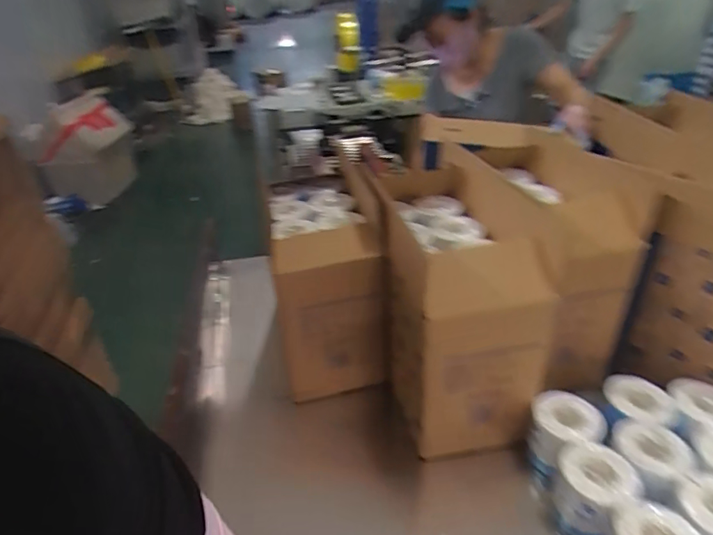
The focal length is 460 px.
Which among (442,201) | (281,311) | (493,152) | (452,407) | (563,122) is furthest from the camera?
(563,122)

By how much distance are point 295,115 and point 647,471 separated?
1629mm

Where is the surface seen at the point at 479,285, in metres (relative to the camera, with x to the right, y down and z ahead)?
(0.185, 0.028, 0.721)

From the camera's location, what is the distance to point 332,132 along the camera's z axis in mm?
2057

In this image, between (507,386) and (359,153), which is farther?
(359,153)

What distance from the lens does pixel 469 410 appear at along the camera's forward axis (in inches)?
31.55

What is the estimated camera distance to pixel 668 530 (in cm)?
63.4

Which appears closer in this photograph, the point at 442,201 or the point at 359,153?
the point at 442,201

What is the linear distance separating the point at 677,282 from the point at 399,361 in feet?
1.644

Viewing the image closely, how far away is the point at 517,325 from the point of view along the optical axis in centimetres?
72.5

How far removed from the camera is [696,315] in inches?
33.47

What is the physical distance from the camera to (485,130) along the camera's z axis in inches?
50.89

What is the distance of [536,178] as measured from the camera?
1103 mm

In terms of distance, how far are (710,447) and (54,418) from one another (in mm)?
897

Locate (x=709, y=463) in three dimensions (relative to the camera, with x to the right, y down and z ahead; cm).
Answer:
(52.0, 28.9, 72.6)

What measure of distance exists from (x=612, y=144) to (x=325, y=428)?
107.8 cm

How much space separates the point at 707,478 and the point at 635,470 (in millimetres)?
98

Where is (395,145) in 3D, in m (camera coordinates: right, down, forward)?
(0.193, -0.611, 2.349)

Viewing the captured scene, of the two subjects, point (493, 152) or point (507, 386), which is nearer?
point (507, 386)

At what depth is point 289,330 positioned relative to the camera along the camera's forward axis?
2.990 ft

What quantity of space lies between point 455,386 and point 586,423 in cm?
21.8

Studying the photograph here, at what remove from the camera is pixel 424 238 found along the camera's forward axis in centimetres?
88.8

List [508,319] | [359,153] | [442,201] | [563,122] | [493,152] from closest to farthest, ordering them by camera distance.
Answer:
1. [508,319]
2. [442,201]
3. [493,152]
4. [563,122]
5. [359,153]
